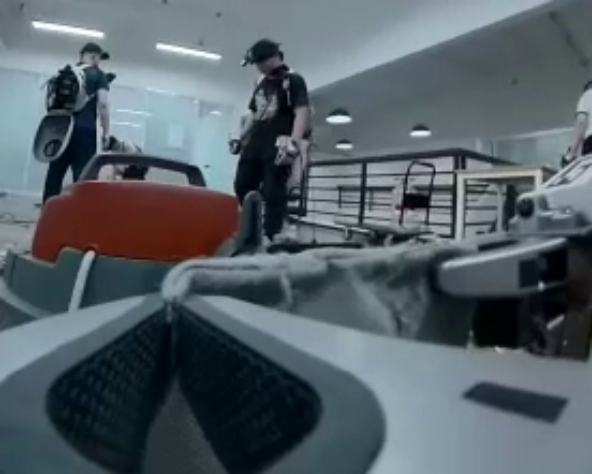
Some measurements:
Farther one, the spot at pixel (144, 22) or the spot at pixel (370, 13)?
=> spot at pixel (144, 22)
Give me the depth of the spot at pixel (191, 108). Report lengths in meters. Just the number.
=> 6.01
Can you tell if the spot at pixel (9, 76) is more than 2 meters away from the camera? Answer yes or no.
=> Yes.
